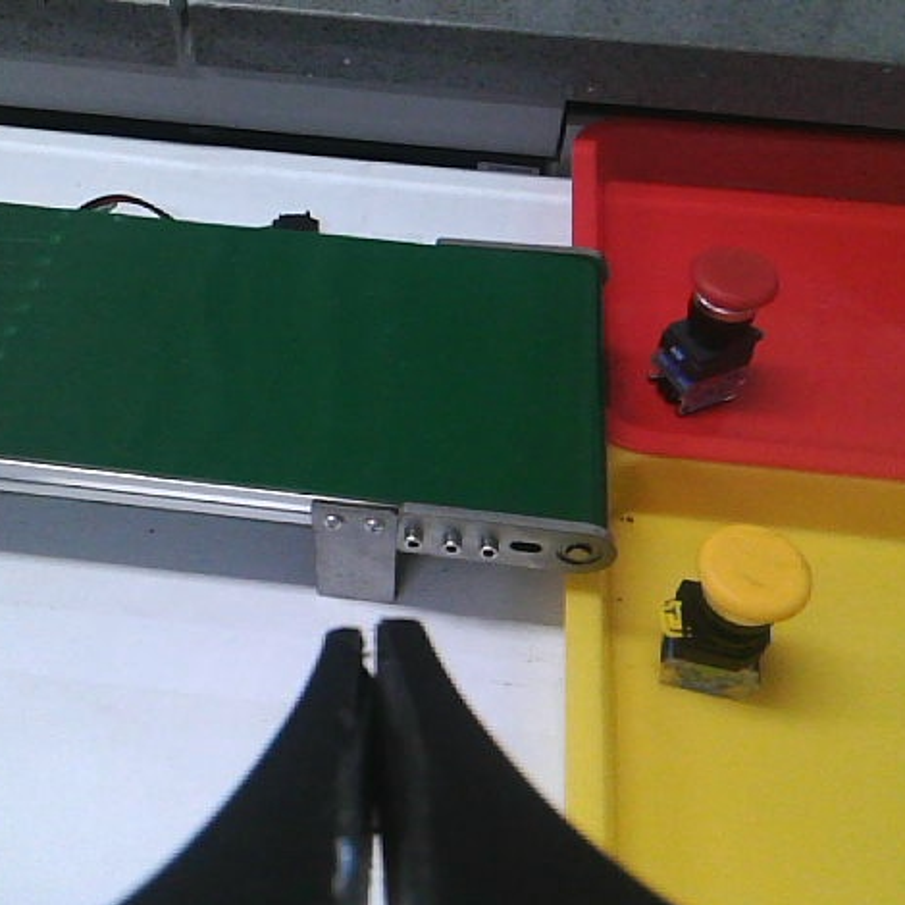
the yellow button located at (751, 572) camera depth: 327 mm
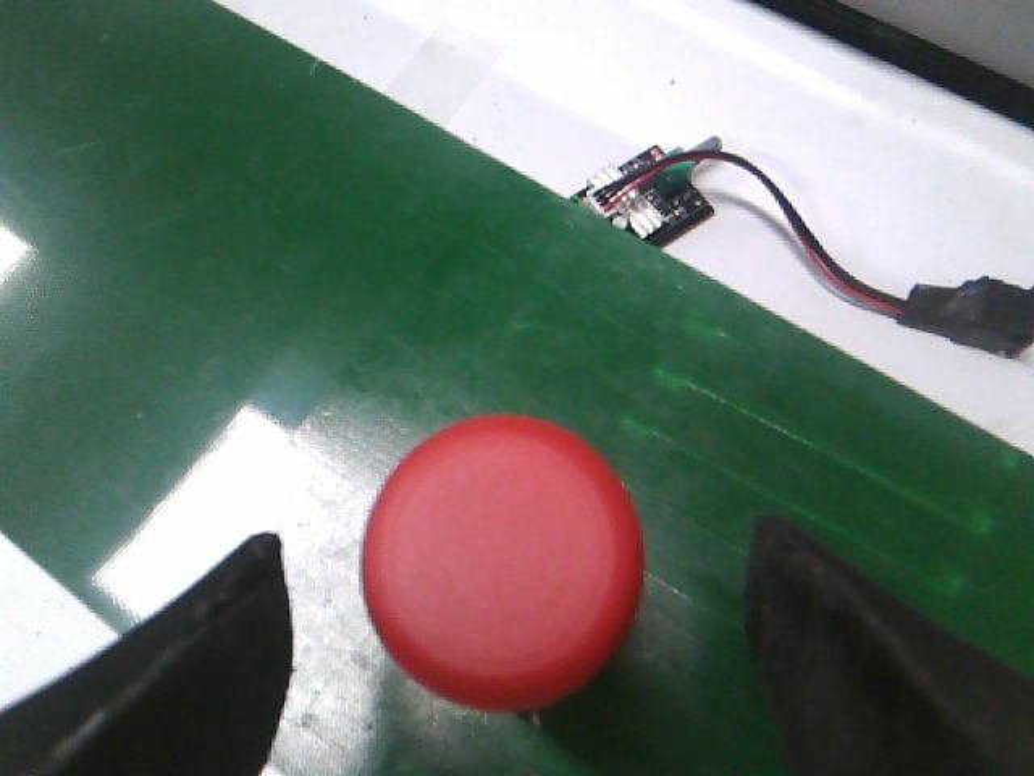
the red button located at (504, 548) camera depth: 110 mm
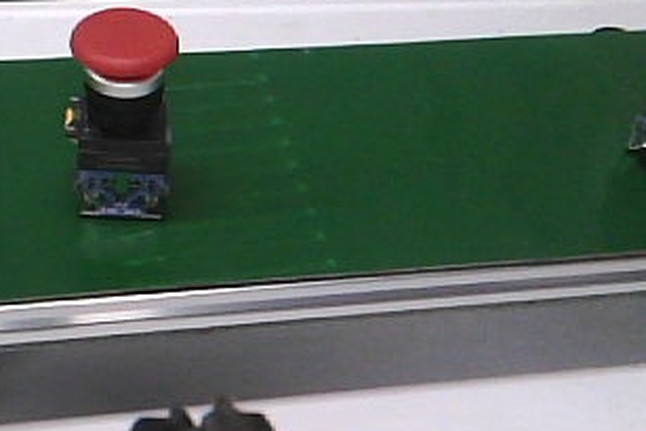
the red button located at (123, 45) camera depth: 355 mm
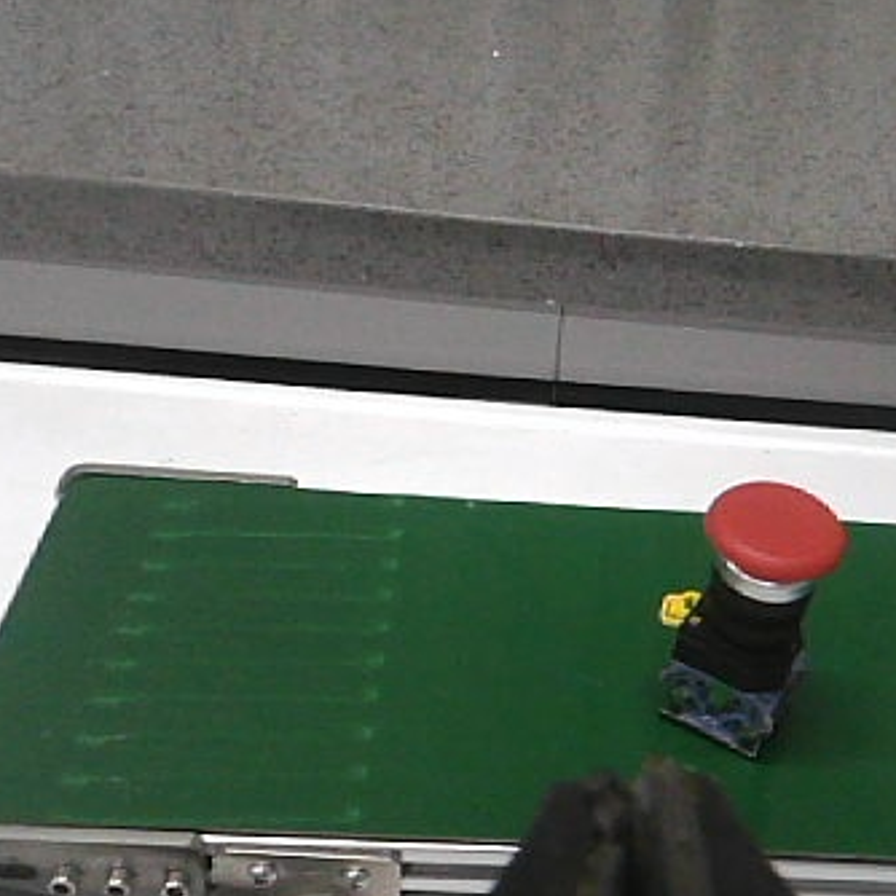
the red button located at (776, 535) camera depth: 344 mm
